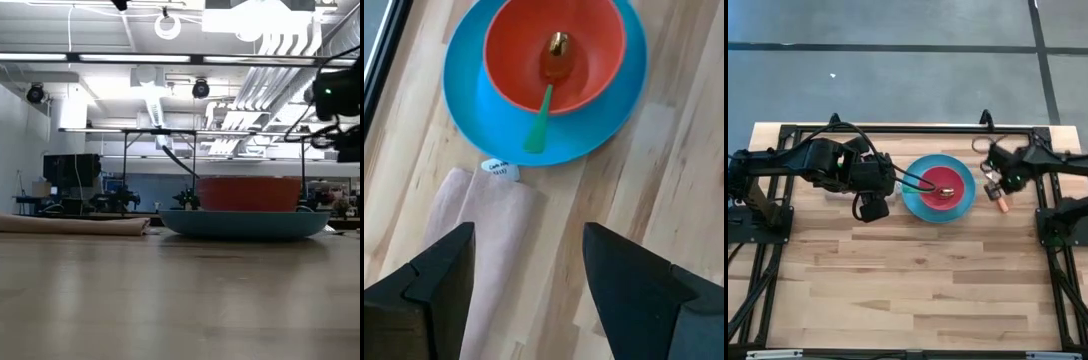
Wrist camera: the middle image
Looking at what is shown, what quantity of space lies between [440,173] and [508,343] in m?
0.240

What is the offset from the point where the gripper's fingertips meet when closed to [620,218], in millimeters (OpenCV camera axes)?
(92, 26, 288)

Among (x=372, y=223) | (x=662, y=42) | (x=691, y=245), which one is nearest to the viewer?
(x=691, y=245)

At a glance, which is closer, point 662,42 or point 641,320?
point 641,320

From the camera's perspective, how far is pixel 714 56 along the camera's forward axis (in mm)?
404

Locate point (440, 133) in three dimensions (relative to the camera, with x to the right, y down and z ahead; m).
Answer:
(-0.147, -0.066, 0.445)

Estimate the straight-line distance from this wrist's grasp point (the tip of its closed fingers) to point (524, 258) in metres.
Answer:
0.311

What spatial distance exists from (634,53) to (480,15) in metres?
0.206

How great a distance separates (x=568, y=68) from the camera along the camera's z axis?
40.7cm

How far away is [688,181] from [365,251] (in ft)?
1.448

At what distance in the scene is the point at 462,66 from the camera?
1.406 ft

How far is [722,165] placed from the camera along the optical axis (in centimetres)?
38.8

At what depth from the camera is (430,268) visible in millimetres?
69

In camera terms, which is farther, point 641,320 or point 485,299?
point 485,299

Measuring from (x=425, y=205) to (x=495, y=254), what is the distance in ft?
0.411

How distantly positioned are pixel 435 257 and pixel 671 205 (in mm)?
360

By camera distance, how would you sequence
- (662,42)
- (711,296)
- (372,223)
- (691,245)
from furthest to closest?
(372,223), (662,42), (691,245), (711,296)

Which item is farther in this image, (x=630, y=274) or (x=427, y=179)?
(x=427, y=179)

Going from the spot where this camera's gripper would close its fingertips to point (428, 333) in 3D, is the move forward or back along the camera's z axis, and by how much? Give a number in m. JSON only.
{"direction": "back", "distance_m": 0.053}

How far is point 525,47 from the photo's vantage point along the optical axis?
40.3 centimetres

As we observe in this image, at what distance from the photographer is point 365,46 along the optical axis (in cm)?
150.9

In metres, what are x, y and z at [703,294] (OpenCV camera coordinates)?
(0.030, 0.022, 0.065)

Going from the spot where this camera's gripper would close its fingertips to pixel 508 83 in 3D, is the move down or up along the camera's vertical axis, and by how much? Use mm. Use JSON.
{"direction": "up", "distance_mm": 133}

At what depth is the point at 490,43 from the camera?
1.185 ft

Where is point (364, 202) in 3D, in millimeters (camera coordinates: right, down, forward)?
(-268, 34, 453)

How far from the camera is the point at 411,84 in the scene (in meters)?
0.460

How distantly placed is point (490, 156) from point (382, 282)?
0.375m
